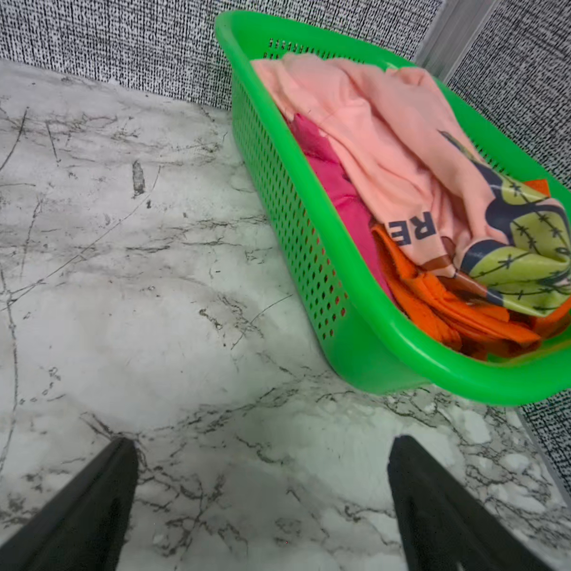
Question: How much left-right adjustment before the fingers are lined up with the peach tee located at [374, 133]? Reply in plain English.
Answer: Best guess: 7.0 centimeters to the right.

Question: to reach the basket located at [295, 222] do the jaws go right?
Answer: yep

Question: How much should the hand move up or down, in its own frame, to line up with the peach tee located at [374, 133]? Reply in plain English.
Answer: 7.3 centimeters up relative to the gripper axis.

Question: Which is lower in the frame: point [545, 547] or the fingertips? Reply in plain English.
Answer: In the frame, point [545, 547] appears lower than the fingertips.

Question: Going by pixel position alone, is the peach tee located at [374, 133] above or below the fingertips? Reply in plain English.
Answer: In the image, the peach tee located at [374, 133] is above the fingertips.

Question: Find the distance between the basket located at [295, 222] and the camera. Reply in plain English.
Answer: I'd estimate 22.0 centimeters.

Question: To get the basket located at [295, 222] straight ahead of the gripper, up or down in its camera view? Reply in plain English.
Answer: Move the hand up.

